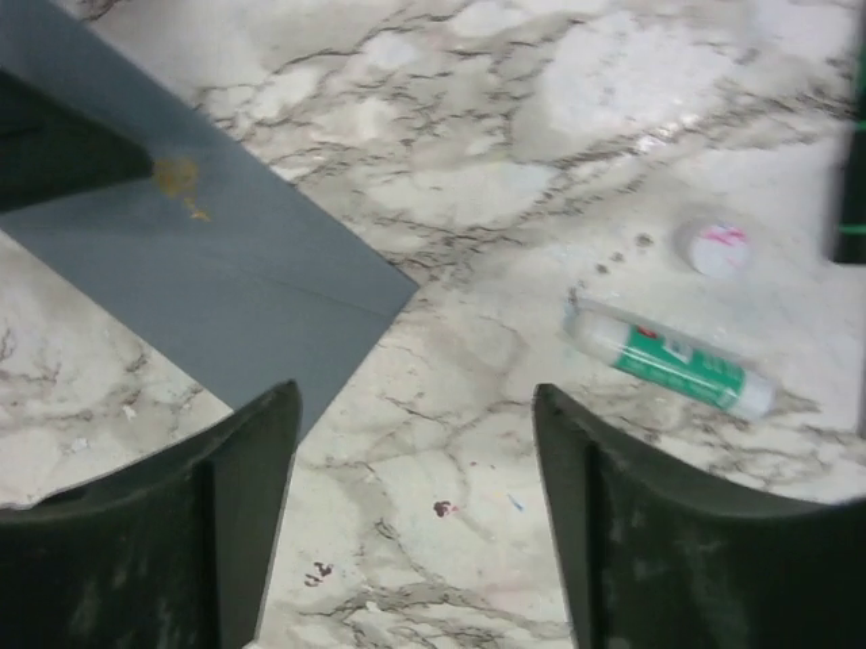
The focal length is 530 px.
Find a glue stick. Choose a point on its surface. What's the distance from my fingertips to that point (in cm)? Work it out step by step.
Where the fingertips would meet: at (416, 397), depth ≈ 14.9 cm
Glue stick: at (642, 352), depth ≈ 20.5 cm
Forward = object depth − fingertip depth = 20.5 − 14.9 = 5.6 cm
Right of the fingertips ≈ 8.5 cm
Down from the fingertips ≈ -1.0 cm
Total distance = √(forward² + right² + down²) = √(5.6² + 8.5² + (-1.0)²) = 10.2 cm
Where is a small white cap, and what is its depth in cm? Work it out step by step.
Position in the image: (713, 249)
Opposite edges: (712, 276), (716, 223)
Apparent size = √((716 − 712)² + (276 − 223)²) = 53 px
Real size ≈ 1.9 cm
Depth = focal length × real size / apparent size = 530 × 1.9 / 53 = 19.0 cm
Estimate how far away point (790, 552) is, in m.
0.045
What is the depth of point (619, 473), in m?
0.084
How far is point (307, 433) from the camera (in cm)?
26.3
